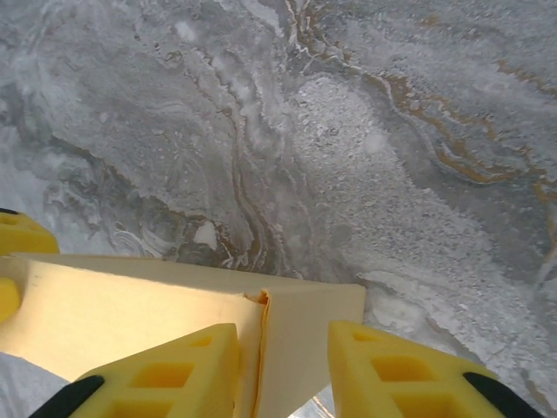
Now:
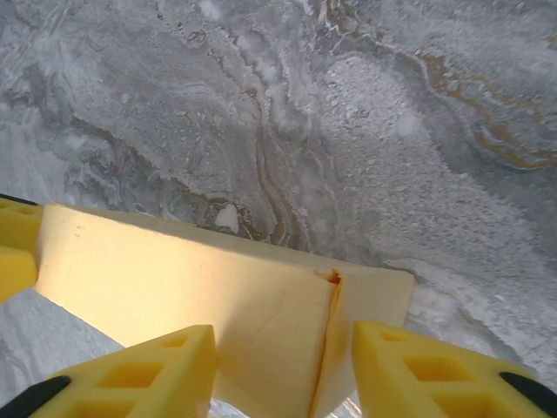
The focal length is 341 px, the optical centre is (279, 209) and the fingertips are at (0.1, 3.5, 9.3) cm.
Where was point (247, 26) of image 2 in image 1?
[222, 47]
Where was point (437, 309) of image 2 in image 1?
[406, 319]
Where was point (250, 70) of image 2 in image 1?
[225, 90]
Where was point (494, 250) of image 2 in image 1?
[457, 261]
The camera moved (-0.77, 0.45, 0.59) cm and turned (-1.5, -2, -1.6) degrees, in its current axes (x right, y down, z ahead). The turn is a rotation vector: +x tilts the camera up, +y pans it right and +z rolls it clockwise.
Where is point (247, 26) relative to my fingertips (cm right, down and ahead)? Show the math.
Same point in image 1: (222, 47)
Lens distortion: small
Without the rotation = (222, 47) rotated by (1.5, 2, 1.6) degrees = (238, 35)
Disparity in x = 238 - 247 = -9 px, too small to triangulate
Depth by eye ≈ 25.6 cm
Right of the camera ≈ -2.4 cm
Down from the camera ≈ -13.9 cm
Offset = (right, down, depth) - fingertips = (-2.4, -13.9, 25.6) - (0.1, 3.5, 9.3) = (-2.5, -17.4, 16.3) cm
Between the fingers? no
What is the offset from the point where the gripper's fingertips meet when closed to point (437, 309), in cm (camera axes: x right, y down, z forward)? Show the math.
Same point in image 1: (406, 319)
Lens distortion: small
Without the rotation = (406, 319) rotated by (1.5, 2, 1.6) degrees = (416, 314)
Disparity in x = 416 - 437 = -21 px
Pixels from centre = 416 - 279 = 137 px
Depth = (focal length * move right - pixels from centre * move ahead) / disparity = (341 * (-0.77) - 137 * 0.59) / (-21) = (-262.57 - 80.83) / (-21) = -343.4 / (-21) = 16.4 cm
Right of the camera = (x - centre x) * depth / focal length = (437 - 279) * 16.4 / 341 = 7.6 cm
Down from the camera = (y - centre y) * depth / focal length = (309 - 209) * 16.4 / 341 = 4.8 cm
Offset = (right, down, depth) - fingertips = (7.6, 4.8, 16.4) - (0.1, 3.5, 9.3) = (7.5, 1.3, 7.1) cm
Between the fingers? no
